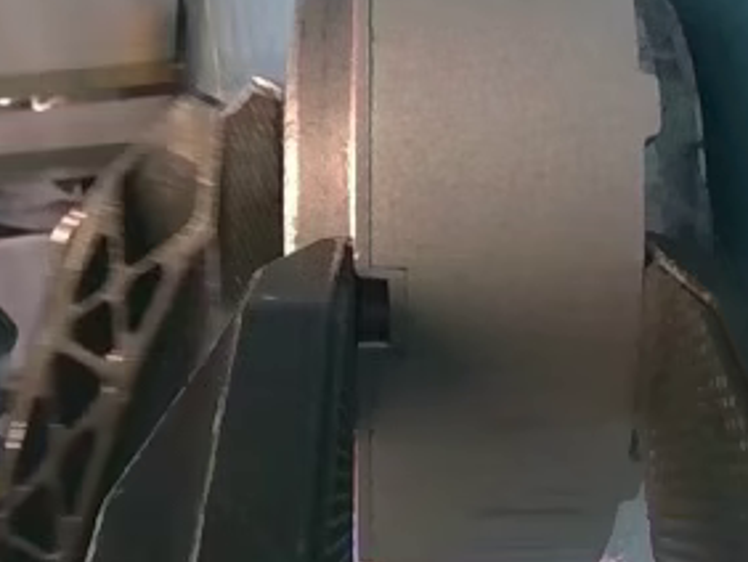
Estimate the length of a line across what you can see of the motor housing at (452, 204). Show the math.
True size: about 3.4 cm
Edges: (287, 204), (643, 204)
Apparent size = 643 - 287 = 356 px
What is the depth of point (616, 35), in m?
0.092
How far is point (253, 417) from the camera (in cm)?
7.0
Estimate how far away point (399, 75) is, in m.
0.091
